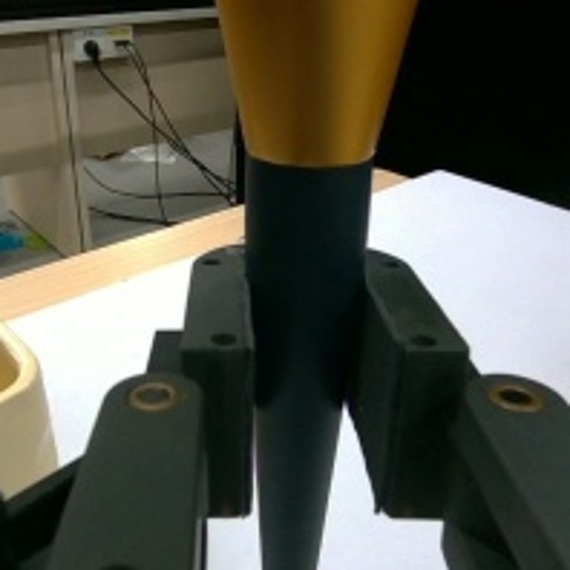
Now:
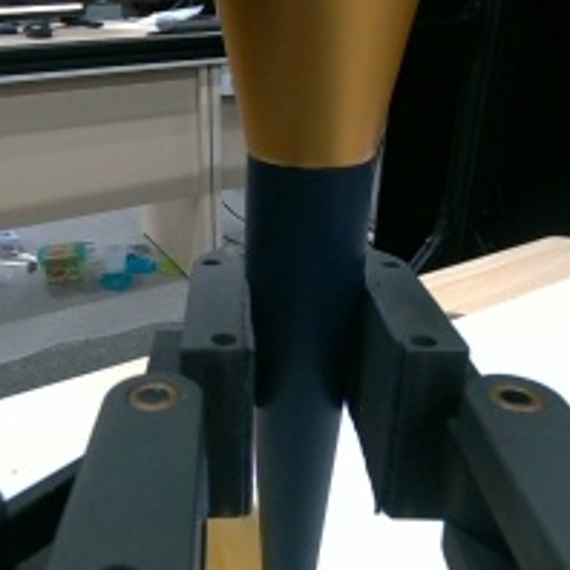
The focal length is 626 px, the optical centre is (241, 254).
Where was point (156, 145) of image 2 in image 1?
[10, 114]
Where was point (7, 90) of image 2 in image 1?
out of view
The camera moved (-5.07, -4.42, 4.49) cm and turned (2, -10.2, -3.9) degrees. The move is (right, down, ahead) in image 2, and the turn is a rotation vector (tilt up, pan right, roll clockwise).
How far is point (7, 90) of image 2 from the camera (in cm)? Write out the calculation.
Match in image 1: out of view, so can't triangulate
Depth ≈ 136.5 cm
